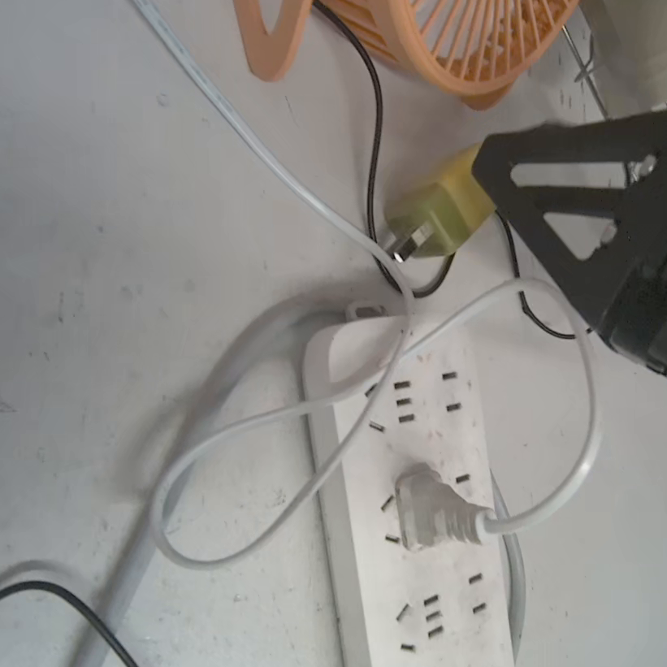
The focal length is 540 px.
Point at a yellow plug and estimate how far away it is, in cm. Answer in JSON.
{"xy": [435, 215], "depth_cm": 25.7}
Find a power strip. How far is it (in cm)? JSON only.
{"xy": [419, 604], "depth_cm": 22.7}
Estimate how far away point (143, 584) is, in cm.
18.8
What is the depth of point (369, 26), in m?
0.22
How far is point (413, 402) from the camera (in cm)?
22.9
